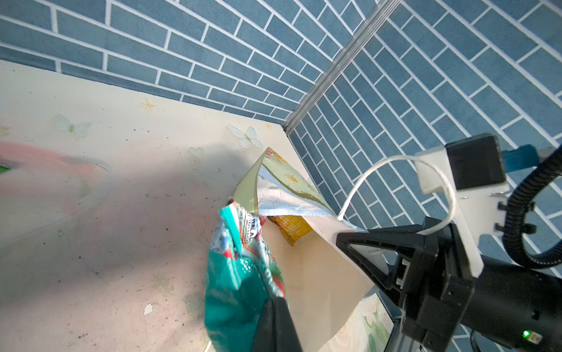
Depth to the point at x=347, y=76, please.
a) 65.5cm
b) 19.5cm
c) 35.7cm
a
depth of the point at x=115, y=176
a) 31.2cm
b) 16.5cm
a
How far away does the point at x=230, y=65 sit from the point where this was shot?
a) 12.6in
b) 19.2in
b
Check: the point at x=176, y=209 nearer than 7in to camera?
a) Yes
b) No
b
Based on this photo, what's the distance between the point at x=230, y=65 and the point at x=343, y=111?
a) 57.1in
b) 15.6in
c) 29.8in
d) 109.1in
b
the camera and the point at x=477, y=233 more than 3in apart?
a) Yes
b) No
a
